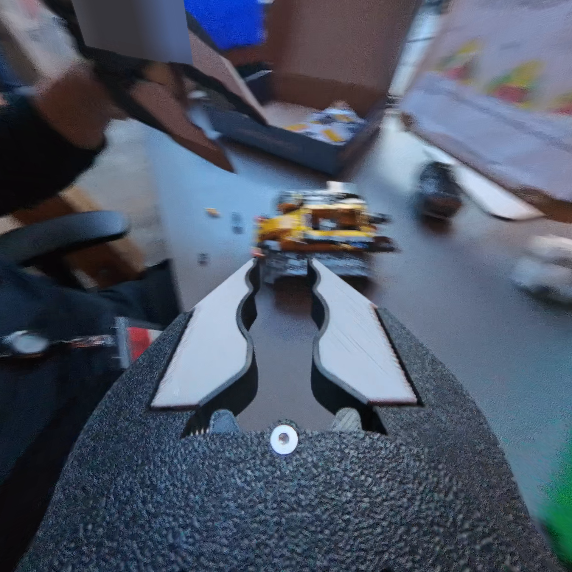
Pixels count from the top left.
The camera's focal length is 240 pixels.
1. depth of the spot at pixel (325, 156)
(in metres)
0.417 metres.
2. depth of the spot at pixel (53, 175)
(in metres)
0.317 metres.
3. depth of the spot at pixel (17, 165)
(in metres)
0.293 metres.
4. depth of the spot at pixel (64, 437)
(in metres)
0.230 metres.
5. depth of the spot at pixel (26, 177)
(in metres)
0.306 metres.
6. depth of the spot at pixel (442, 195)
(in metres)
0.338 metres.
